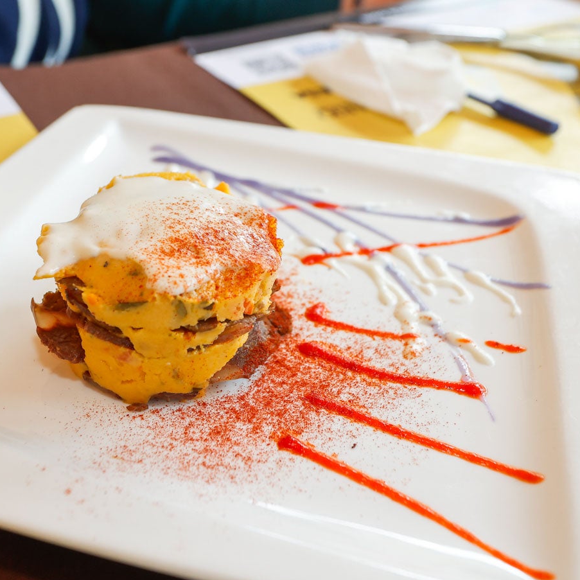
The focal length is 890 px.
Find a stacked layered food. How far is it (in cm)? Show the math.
Position in the image: (158, 285)
Edges: (37, 333), (276, 237)
Apparent span = √((276 - 37)² + (333 - 237)²) = 258 px
Real span ≈ 8.5 cm
Depth = focal length · real span / apparent span = 890 · 8.5 / 258 = 29.3 cm
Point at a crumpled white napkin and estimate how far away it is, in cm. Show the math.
Position in the image: (394, 78)
Edges: (306, 61), (465, 92)
Apparent span = √((465 - 306)² + (92 - 61)²) = 162 px
Real span ≈ 8.8 cm
Depth = focal length · real span / apparent span = 890 · 8.8 / 162 = 48.3 cm
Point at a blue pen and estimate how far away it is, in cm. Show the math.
Position in the image: (519, 115)
Edges: (467, 94), (556, 130)
Apparent span = √((556 - 467)² + (130 - 94)²) = 96 px
Real span ≈ 5.1 cm
Depth = focal length · real span / apparent span = 890 · 5.1 / 96 = 47.3 cm
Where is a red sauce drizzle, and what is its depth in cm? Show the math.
Position in the image: (404, 501)
Edges: (283, 437), (551, 579)
Apparent span = √((551 - 283)² + (579 - 437)²) = 303 px
Real span ≈ 9.5 cm
Depth = focal length · real span / apparent span = 890 · 9.5 / 303 = 27.9 cm
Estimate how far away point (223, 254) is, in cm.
29.5
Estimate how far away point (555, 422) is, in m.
0.29
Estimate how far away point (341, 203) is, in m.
0.39
